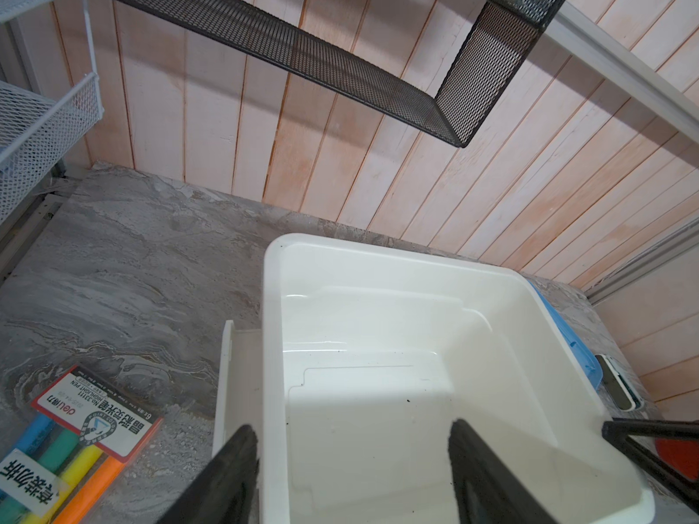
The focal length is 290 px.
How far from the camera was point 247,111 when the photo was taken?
413mm

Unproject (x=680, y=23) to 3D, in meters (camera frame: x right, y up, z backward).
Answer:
(0.436, 0.293, -0.391)

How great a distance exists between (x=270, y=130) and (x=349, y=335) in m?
0.30

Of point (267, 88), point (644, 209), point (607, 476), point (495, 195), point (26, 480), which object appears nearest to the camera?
point (26, 480)

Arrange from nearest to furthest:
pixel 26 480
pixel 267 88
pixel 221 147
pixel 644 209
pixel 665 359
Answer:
pixel 26 480, pixel 267 88, pixel 221 147, pixel 644 209, pixel 665 359

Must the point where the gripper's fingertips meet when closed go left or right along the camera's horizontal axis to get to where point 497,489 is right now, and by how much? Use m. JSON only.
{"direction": "right", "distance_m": 0.033}

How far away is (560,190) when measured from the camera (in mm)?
570

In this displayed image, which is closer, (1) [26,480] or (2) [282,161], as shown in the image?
(1) [26,480]

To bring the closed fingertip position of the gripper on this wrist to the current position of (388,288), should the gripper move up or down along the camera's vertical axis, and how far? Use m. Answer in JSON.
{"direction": "up", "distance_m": 0.027}

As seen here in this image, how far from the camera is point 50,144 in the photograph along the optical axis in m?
0.25

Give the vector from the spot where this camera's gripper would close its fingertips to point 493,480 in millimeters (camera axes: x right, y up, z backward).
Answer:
(33, 6, 27)

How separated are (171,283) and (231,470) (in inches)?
13.94

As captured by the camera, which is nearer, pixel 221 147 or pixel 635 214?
pixel 221 147

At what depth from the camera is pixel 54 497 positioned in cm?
21.8

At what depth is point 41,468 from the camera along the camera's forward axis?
224 millimetres

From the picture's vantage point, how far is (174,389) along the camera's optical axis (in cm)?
30.4

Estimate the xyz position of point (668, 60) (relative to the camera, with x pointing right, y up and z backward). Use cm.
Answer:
(45.4, 26.8, -42.2)

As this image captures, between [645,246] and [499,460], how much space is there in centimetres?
94.9

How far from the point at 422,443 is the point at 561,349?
18.5cm

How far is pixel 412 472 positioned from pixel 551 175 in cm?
52.6

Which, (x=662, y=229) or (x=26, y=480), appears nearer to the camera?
(x=26, y=480)

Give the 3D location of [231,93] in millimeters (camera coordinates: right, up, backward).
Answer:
(-155, 207, -395)

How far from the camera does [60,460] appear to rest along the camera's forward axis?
0.23 meters

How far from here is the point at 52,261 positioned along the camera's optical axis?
0.33 m

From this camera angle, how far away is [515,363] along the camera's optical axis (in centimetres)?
34.1

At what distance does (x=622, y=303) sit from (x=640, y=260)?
112 millimetres

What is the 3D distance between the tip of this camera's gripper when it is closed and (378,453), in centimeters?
27.1
